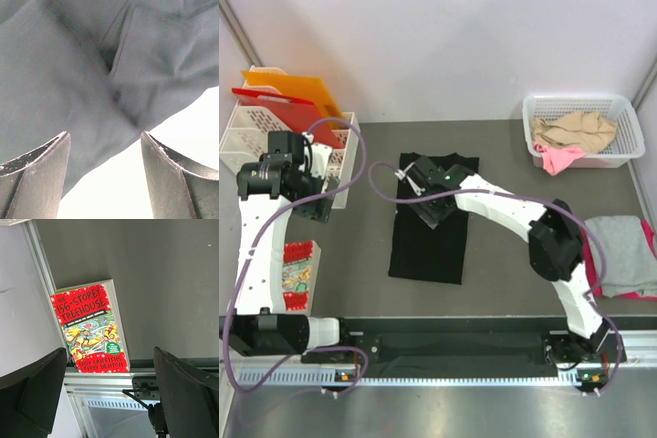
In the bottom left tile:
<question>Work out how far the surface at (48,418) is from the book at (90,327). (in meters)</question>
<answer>0.276 m</answer>
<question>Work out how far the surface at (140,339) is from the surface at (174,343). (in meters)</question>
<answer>0.075 m</answer>
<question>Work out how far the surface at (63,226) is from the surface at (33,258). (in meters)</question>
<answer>0.138 m</answer>
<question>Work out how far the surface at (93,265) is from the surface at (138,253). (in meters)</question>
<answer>0.094 m</answer>
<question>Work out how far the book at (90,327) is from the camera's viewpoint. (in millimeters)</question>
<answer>376 mm</answer>
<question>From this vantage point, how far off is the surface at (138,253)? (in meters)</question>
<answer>0.337 m</answer>
